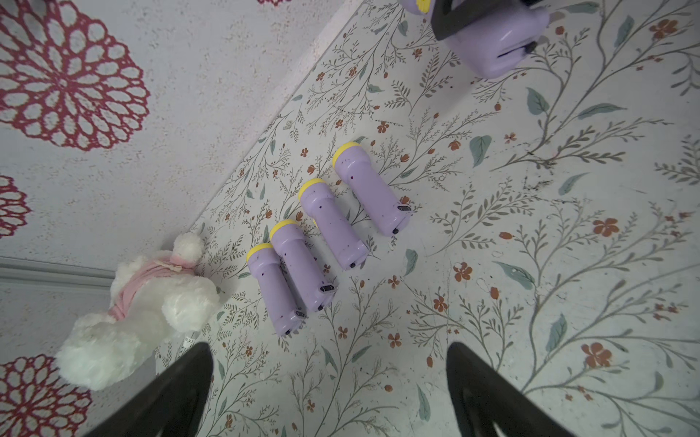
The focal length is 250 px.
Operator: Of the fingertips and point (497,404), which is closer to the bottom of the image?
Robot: Point (497,404) is nearer the bottom of the image than the fingertips.
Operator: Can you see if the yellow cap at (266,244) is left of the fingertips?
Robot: Yep
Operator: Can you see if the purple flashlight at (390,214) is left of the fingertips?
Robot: Nope
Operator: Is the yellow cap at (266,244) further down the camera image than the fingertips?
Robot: Nope.
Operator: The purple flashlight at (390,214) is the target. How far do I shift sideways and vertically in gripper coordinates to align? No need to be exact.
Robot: To line the gripper up with the purple flashlight at (390,214) in its own frame, it should move 58 millimeters to the right and 25 millimeters down.
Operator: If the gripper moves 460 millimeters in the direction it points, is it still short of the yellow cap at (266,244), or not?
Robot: Nope
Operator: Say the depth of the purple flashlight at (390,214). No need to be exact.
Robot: The camera depth at the purple flashlight at (390,214) is 254 millimeters.
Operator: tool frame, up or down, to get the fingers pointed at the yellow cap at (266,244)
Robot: In gripper coordinates, the vertical direction toward the yellow cap at (266,244) is down.
